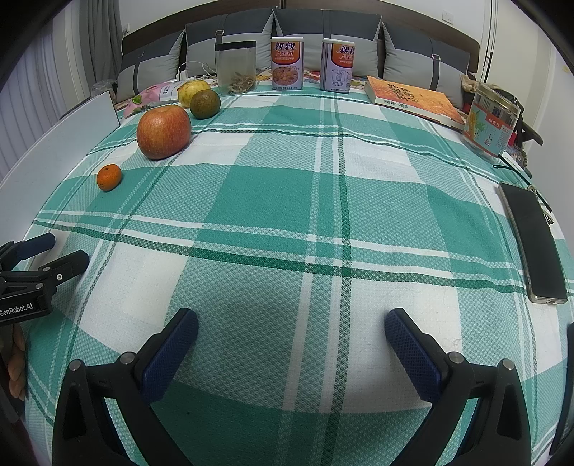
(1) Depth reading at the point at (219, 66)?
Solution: ~33 cm
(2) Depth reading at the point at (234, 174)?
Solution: ~19 cm
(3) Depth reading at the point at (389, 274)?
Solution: ~13 cm
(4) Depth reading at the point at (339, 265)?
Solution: ~13 cm
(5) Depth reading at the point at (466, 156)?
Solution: ~24 cm
